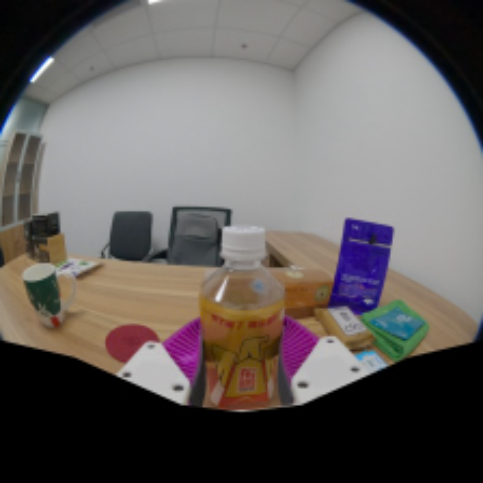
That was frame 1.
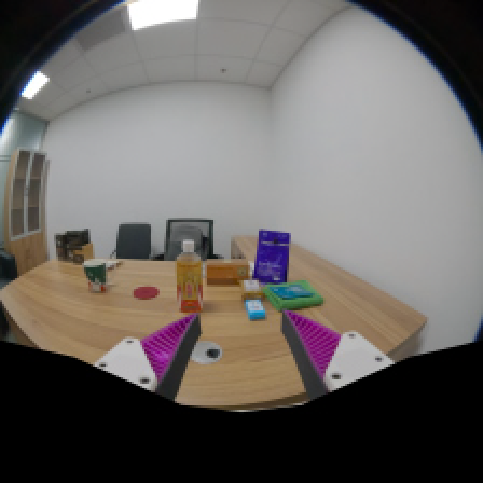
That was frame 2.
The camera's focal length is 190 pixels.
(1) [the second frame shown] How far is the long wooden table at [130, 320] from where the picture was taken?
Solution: Close to 0.374 m.
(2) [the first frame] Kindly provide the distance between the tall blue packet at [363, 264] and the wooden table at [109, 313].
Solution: Roughly 0.512 m in a straight line.
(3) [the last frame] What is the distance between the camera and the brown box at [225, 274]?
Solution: Close to 0.644 m.
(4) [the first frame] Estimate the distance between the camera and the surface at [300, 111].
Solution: I'd estimate 1.479 m.
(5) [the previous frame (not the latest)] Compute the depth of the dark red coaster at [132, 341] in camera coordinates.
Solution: Maybe 0.208 m.
